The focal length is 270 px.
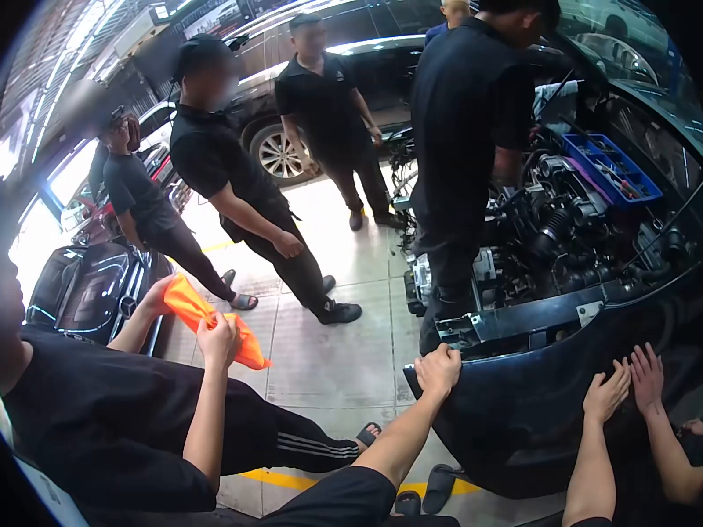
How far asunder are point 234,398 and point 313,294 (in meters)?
0.947

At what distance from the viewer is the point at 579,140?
2.660ft

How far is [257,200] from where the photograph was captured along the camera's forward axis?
937 millimetres

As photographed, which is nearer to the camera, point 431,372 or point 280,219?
point 431,372

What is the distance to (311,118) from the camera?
1347mm

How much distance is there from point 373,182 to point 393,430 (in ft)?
5.175

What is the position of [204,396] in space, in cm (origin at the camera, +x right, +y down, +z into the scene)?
(-27.6, 24.4, 40.0)

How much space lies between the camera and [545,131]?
38.44 inches

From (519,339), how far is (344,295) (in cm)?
127.5

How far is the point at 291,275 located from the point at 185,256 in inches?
29.78

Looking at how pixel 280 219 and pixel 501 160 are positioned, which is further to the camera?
pixel 280 219

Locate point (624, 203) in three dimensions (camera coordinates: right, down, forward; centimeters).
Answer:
(99.6, -21.5, 58.1)

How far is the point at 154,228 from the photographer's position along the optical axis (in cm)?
124.3

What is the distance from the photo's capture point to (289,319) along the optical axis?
1.791m

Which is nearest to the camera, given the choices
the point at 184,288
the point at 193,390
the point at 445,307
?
the point at 193,390

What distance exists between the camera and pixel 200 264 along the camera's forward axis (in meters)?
1.551

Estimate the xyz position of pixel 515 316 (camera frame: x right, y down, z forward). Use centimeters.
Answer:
(39.6, 13.4, 56.1)

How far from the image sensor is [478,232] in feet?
2.473

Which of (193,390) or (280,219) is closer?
(193,390)

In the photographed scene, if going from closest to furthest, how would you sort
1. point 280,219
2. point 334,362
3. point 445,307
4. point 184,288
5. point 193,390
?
point 193,390
point 184,288
point 445,307
point 280,219
point 334,362

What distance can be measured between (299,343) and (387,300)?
62.4 cm

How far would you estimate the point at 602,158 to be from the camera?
2.292 ft

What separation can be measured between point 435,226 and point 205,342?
0.649m
